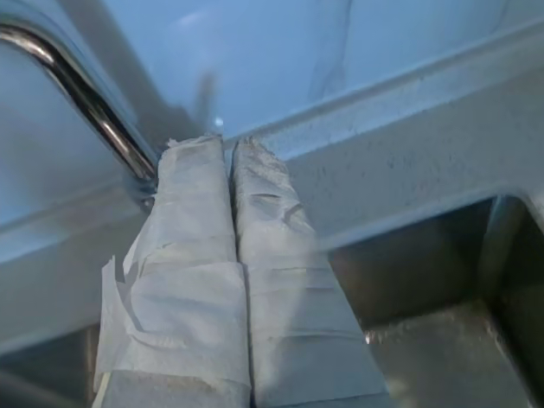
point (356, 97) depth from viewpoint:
484 millimetres.
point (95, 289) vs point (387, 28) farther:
Point (95, 289).
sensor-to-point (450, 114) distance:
506 millimetres.
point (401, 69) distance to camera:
478 millimetres.
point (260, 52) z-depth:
421 millimetres.
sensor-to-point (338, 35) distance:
429 millimetres.
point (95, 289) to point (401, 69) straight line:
331 millimetres.
